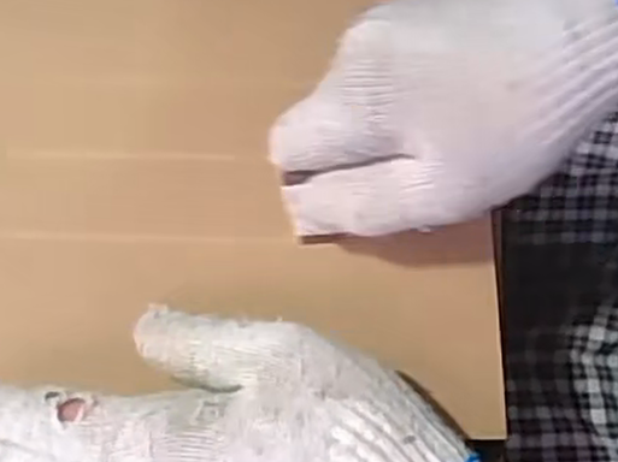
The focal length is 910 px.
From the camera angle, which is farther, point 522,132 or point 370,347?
point 370,347

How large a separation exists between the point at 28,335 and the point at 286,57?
0.538ft

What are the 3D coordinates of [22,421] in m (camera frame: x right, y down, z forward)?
(-0.097, 0.065, 0.317)

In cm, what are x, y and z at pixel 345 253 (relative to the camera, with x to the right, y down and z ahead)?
(1.5, 0.9, 37.2)

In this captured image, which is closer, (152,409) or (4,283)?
(152,409)

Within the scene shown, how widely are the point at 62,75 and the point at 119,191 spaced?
0.067m

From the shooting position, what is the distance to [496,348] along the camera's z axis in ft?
1.144

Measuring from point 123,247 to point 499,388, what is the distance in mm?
161

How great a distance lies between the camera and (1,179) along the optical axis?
15.46 inches

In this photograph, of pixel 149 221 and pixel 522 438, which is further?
pixel 522 438

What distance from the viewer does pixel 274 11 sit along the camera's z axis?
16.90 inches

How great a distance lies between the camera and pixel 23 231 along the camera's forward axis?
38.1cm

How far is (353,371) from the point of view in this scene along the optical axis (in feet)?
1.020

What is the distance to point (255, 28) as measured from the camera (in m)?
0.427

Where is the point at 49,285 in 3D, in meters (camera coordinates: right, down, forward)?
(-0.103, 0.022, 0.372)

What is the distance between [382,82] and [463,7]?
4.5cm

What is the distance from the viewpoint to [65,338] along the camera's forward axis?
0.363 meters

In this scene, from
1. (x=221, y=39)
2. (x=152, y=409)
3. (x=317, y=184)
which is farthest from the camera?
(x=221, y=39)

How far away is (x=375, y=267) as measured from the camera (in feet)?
1.213

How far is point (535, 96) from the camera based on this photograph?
0.303 metres

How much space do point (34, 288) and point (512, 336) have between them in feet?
0.771

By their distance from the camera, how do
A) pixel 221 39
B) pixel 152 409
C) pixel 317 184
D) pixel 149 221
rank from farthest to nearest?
pixel 221 39, pixel 149 221, pixel 317 184, pixel 152 409

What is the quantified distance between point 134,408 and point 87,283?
8.2cm
